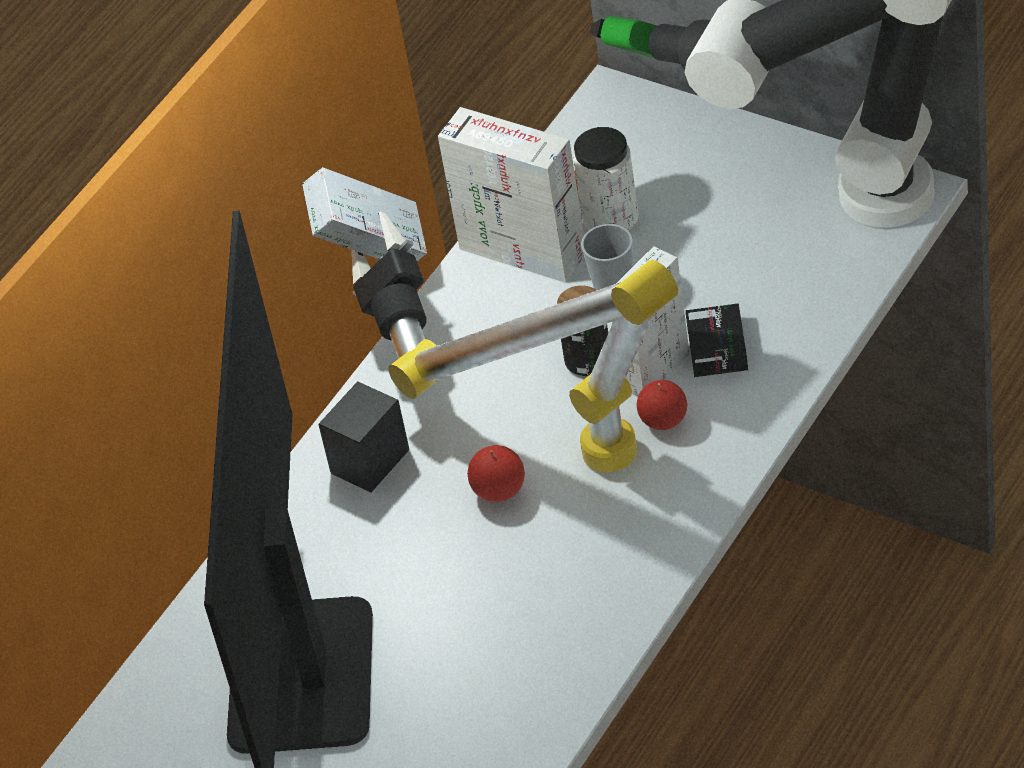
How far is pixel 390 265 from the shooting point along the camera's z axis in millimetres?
4178

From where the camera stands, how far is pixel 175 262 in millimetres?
4466

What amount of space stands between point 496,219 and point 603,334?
0.809ft

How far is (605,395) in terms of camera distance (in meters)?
3.992

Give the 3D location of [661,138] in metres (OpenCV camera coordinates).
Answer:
(0.204, -0.335, 4.486)

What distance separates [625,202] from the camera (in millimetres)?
4329

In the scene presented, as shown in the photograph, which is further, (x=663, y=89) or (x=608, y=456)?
(x=663, y=89)

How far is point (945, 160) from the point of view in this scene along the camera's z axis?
438.9cm

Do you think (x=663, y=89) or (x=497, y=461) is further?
(x=663, y=89)

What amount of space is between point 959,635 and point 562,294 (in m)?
1.052

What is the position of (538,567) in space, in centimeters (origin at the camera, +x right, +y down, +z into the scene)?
(3.2, 22.4, 400.7)

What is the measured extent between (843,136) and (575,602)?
0.867 meters

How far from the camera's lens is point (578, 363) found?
13.732 feet

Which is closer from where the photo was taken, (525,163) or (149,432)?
(525,163)

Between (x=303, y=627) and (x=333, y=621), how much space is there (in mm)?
154

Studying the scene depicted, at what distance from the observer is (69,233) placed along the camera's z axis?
4.221 metres

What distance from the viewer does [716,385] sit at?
4.170 m
